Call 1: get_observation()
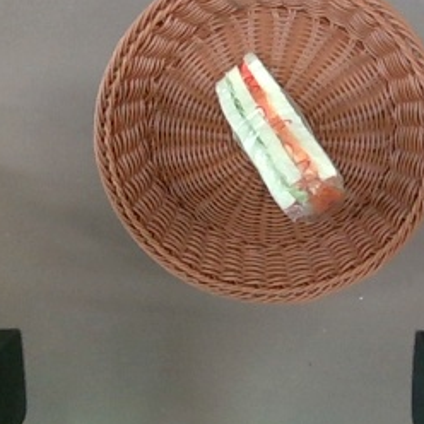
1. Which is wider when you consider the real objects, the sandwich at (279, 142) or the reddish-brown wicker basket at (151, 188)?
reddish-brown wicker basket
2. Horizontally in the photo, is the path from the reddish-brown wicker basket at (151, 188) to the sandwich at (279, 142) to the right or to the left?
right
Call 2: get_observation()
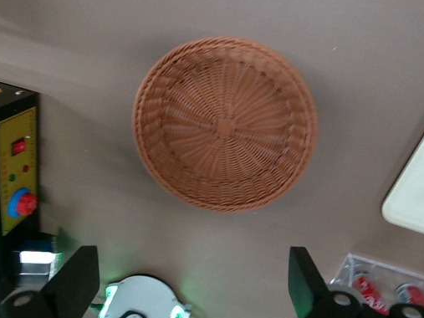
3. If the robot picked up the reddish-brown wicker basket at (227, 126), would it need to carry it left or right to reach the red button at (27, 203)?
left
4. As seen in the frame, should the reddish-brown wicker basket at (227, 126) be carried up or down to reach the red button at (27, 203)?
down
